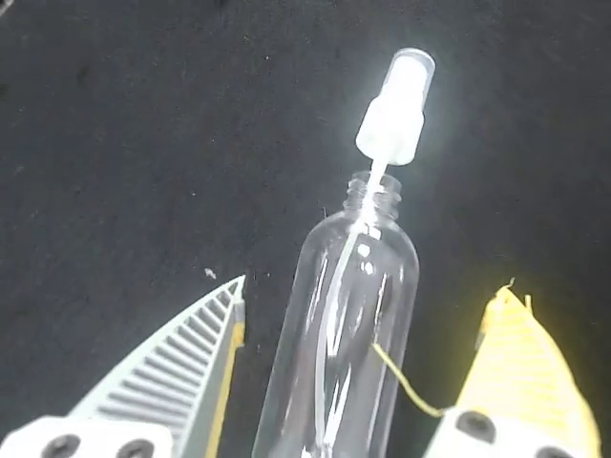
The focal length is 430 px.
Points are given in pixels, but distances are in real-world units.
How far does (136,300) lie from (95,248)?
2.7 cm

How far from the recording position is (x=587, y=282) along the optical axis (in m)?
0.15

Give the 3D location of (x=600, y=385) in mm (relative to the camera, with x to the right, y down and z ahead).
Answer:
(103, 55, 145)

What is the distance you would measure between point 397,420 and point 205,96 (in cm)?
14.3

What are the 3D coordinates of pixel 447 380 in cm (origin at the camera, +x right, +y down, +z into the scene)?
(5.3, 5.4, 15.1)

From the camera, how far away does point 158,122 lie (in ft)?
0.59

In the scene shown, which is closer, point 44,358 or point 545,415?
point 545,415

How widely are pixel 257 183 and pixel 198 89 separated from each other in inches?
1.89

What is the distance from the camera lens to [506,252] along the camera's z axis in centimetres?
15.7

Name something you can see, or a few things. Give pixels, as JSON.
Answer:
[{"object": "clear bottle", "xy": [348, 316]}]

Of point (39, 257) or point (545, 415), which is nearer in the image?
point (545, 415)

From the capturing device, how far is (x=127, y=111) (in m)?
0.18

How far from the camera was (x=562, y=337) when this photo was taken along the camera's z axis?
149 mm

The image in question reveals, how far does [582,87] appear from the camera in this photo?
164 mm

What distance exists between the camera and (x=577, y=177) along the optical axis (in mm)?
159

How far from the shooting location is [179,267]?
6.62 inches

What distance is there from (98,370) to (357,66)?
0.15 meters

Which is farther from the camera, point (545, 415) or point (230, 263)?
point (230, 263)
